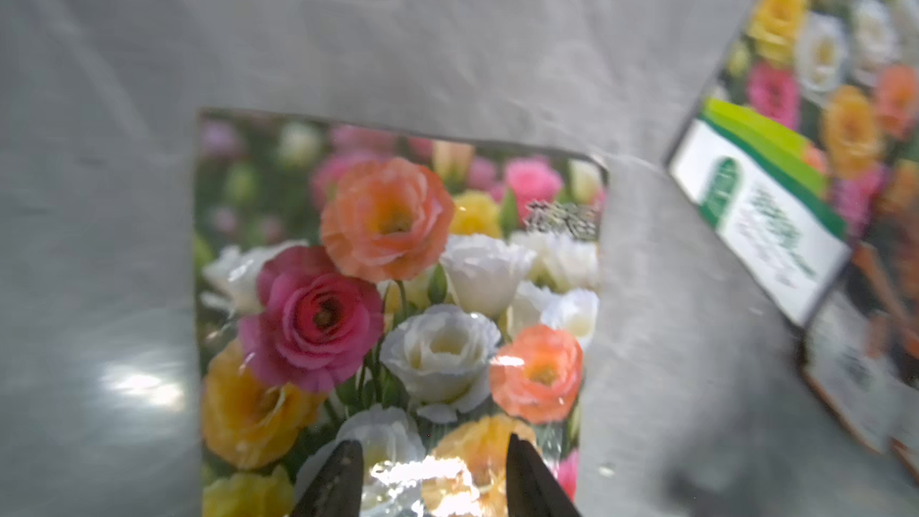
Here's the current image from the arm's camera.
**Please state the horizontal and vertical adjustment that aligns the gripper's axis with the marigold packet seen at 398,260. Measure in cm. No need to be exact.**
1 cm to the left, 5 cm up.

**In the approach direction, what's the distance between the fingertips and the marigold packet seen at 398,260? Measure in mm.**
17 mm.

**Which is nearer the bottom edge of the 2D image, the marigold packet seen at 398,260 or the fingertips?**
The fingertips.

